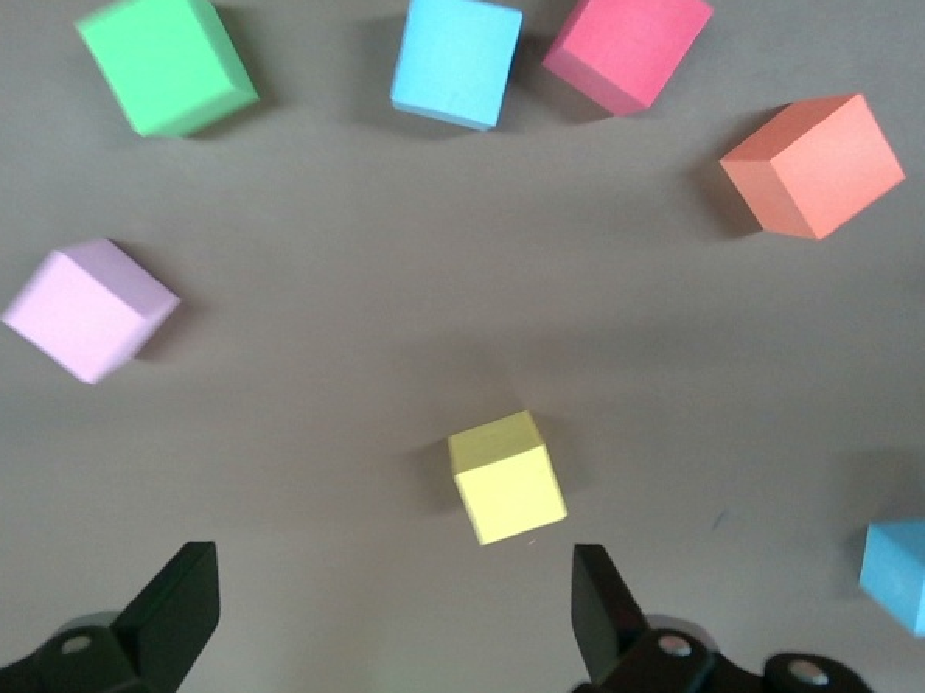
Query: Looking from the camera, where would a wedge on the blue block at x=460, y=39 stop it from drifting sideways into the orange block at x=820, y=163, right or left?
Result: right
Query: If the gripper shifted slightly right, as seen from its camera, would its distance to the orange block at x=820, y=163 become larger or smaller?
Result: smaller
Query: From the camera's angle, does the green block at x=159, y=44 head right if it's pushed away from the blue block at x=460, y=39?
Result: no
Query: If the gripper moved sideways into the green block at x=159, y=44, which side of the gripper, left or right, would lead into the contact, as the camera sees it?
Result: left
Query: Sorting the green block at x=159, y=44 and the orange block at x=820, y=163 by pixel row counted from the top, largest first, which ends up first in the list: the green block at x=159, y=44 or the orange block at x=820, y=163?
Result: the orange block
